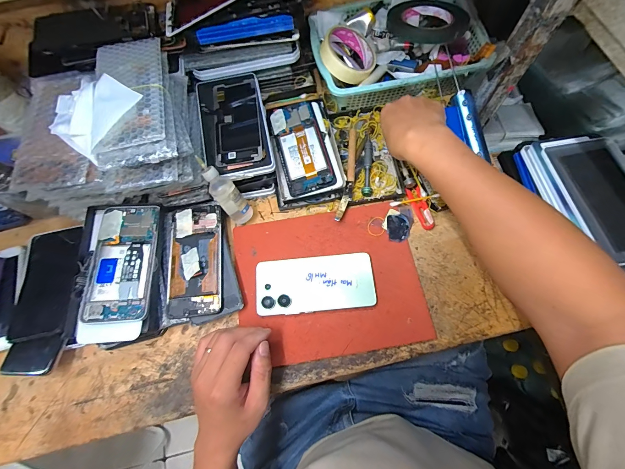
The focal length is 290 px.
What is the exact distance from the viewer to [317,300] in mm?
386

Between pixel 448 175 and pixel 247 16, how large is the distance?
34.9 cm

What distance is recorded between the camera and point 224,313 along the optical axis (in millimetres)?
379

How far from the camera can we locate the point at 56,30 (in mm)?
399

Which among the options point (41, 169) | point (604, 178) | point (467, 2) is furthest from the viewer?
point (467, 2)

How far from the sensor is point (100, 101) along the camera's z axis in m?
0.354

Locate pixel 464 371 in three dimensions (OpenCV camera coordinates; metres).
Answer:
(0.239, 0.215, 0.454)

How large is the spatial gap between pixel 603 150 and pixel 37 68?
81.3 centimetres

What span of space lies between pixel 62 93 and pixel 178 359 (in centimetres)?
38.3

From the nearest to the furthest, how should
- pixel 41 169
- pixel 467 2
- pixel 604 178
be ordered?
1. pixel 41 169
2. pixel 604 178
3. pixel 467 2

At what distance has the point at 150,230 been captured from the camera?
0.399 metres

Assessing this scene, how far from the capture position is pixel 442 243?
417 millimetres

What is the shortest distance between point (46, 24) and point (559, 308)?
0.695m

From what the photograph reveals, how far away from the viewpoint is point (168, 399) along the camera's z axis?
357 mm

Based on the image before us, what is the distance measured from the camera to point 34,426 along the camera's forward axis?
348 mm

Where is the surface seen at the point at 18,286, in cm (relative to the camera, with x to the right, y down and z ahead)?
(-39.9, 7.0, 39.1)

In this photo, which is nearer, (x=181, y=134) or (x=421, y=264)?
(x=181, y=134)

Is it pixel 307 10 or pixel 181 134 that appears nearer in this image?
pixel 181 134

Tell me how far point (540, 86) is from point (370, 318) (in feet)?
2.105

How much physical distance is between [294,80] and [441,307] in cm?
44.8

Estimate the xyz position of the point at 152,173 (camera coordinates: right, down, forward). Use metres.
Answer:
(-0.202, -0.076, 0.363)

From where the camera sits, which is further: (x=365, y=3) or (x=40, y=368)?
(x=365, y=3)

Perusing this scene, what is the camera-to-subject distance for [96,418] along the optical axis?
35.1 cm
